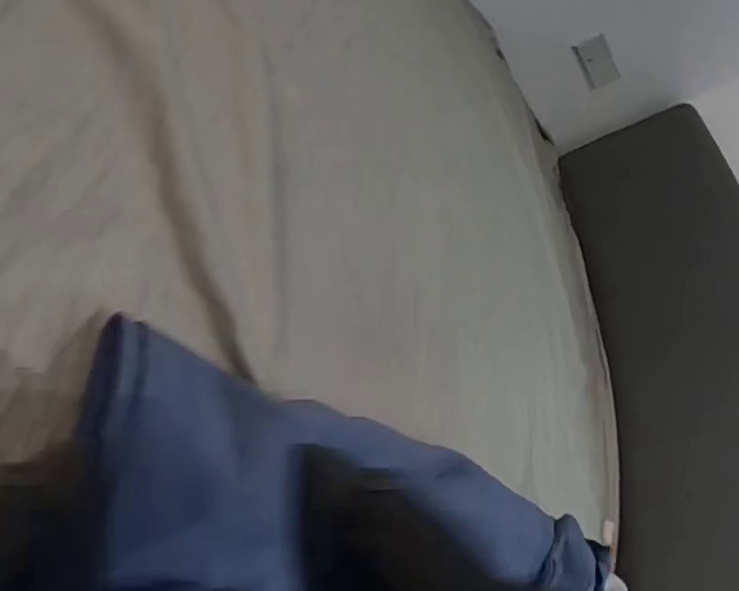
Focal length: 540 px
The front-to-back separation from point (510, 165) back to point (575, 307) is 8in.
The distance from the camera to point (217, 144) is 10in.
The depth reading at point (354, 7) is 19in.
